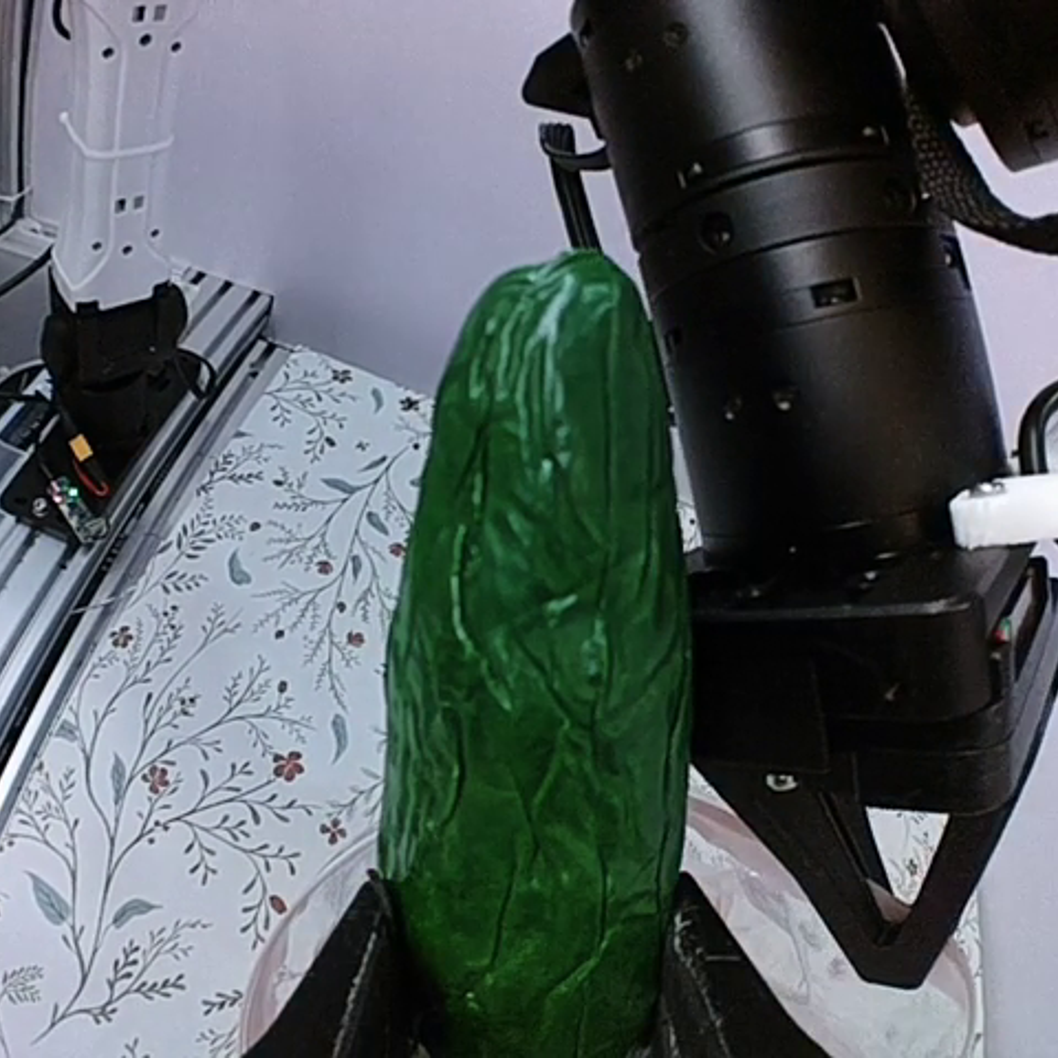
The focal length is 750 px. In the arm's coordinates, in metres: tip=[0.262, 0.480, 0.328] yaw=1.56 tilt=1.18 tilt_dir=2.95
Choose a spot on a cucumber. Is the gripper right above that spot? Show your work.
Cucumber: pixel (538, 677)
Going straight down, the gripper lands at: (529, 908)
Offset right in the picture ≈ -0.015 m
Offset up in the picture ≈ 0.015 m
Picture right, in the arm's axes = (cos(yaw), sin(yaw)) = (cos(1.56), sin(1.56)) = (0.011, 1.000)
Picture up, in the arm's axes = (-sin(yaw), cos(yaw)) = (-1.000, 0.011)
Move = offset right × picture right + offset up × picture up = -0.015 × (0.011, 1.000) + 0.015 × (-1.000, 0.011) = (-0.015, -0.015) m
New position = tip + move = (0.262, 0.480) + (-0.015, -0.015) = (0.247, 0.465) m
Distance to move = √((-0.015)² + (-0.015)²) = 0.021 m
Lined up (within 0.02 m)? 0.021 ≥ 0.02, so no
